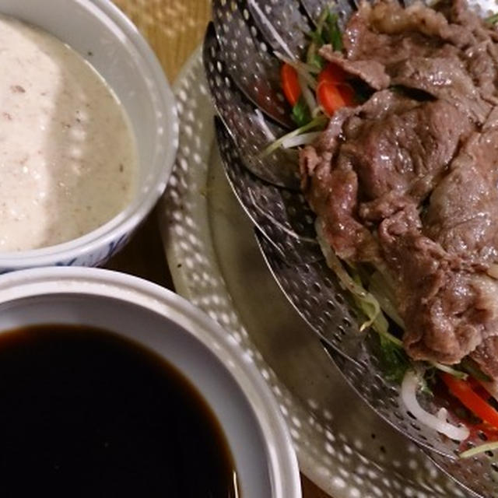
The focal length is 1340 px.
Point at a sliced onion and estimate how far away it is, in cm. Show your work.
Position in the image: (426, 415)
Edges: (401, 384), (462, 440)
Apparent size = √((462 - 401)² + (440 - 384)²) = 83 px
Actual size ≈ 3.1 cm
Depth = focal length · actual size / apparent size = 1340 · 3.1 / 83 = 50.0 cm
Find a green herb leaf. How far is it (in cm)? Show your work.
Position in the image: (393, 360)
Edges: (382, 335), (401, 382)
Apparent size = √((401 - 382)² + (382 - 335)²) = 51 px
Actual size ≈ 1.9 cm
Depth = focal length · actual size / apparent size = 1340 · 1.9 / 51 = 49.9 cm
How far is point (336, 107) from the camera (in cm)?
53.3
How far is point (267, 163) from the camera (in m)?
0.527
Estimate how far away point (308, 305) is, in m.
0.491
